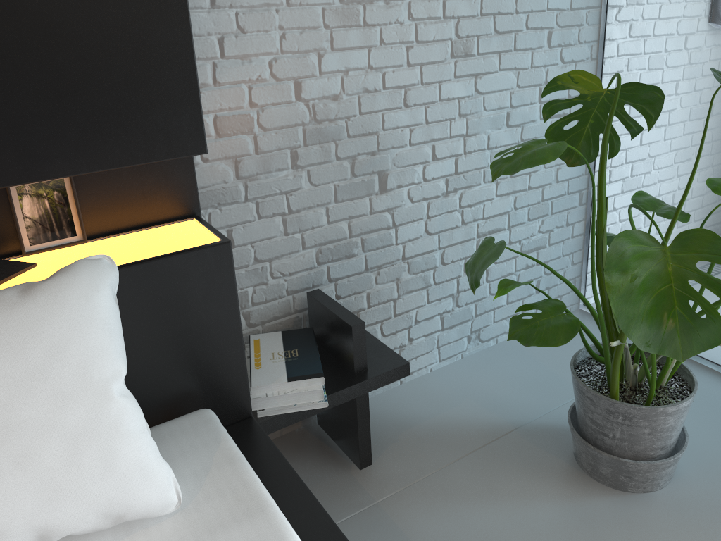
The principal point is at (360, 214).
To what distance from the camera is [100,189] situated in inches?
53.2

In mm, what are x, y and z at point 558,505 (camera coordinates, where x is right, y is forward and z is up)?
(501, 1577, -736)

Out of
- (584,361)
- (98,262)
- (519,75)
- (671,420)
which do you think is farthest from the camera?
(519,75)

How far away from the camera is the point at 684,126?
2012 millimetres

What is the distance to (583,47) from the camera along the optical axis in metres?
2.17

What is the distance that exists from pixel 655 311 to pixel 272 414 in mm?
888

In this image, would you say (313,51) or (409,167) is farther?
(409,167)

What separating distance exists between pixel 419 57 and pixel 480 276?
0.70 m

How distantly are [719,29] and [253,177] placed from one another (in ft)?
4.75

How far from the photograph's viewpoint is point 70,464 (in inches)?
36.3

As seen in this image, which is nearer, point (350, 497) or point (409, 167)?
point (350, 497)

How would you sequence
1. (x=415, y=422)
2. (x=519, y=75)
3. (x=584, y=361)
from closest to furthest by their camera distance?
(x=584, y=361)
(x=415, y=422)
(x=519, y=75)

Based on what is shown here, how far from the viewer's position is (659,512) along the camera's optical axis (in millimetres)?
1540

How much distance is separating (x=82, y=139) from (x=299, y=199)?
0.64 meters

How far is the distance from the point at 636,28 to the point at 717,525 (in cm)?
149

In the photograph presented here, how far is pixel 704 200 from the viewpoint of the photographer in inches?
79.1

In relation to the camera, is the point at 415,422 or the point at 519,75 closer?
the point at 415,422

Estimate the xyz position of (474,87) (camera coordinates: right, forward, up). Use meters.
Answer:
(0.36, 1.95, 0.40)

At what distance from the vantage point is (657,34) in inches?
79.6

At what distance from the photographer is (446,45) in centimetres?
185

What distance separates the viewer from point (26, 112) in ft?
3.74

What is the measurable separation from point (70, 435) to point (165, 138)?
603mm

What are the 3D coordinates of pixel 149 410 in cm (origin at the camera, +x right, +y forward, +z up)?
(-44, 130, -41)
